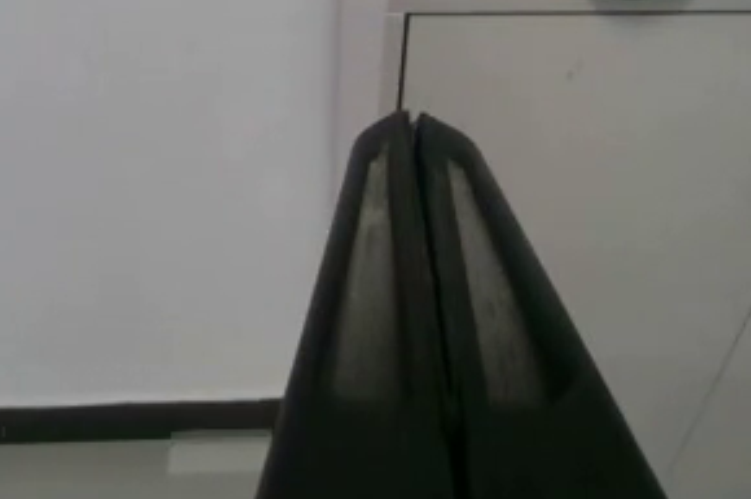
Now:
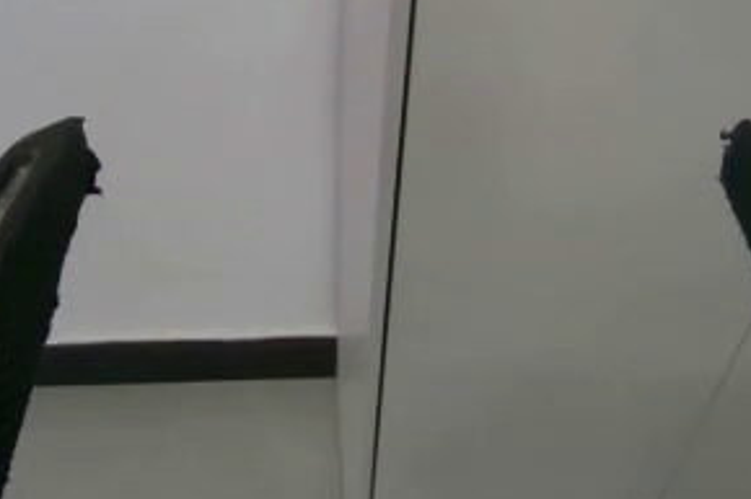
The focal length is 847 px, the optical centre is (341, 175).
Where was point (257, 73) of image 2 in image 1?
[258, 175]
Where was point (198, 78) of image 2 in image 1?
[204, 179]
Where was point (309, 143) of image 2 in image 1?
[304, 233]
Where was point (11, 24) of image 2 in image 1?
[37, 135]
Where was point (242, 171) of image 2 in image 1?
[242, 257]
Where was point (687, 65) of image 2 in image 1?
[624, 228]
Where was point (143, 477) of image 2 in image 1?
out of view
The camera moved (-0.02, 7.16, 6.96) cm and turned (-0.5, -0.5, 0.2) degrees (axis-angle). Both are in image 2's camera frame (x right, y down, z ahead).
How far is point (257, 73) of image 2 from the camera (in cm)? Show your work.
In image 1: (258, 175)
Lens distortion: small
With the camera's turn undone = (258, 175) rotated by (0.5, 0.5, -0.2) degrees = (265, 168)
Shift in y = 168 - 73 = 95 px
Pixels from centre = 168 - 175 = -7 px
Depth = (focal length · move down - pixels from centre · move ahead) / shift = (847 · 7.16 - (-7) · 6.96) / 95 = (6064.52 - (-48.72)) / 95 = 6113.24 / 95 = 64.3 cm
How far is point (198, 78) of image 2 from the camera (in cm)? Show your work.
In image 1: (204, 179)
Lens distortion: small
With the camera's turn undone = (204, 179) rotated by (0.5, 0.5, -0.2) degrees = (212, 172)
Shift in y = 172 - 78 = 94 px
Pixels from centre = 172 - 175 = -3 px
Depth = (focal length · move down - pixels from centre · move ahead) / shift = (847 · 7.16 - (-3) · 6.96) / 94 = (6064.52 - (-20.88)) / 94 = 6085.4 / 94 = 64.7 cm
